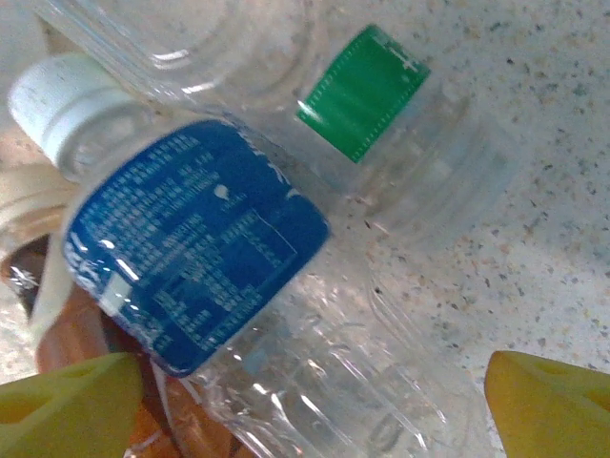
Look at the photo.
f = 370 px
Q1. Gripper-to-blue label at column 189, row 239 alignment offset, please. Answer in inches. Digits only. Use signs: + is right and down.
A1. [-1.1, -1.4]

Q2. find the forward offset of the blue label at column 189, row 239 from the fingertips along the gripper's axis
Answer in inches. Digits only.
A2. 0.2

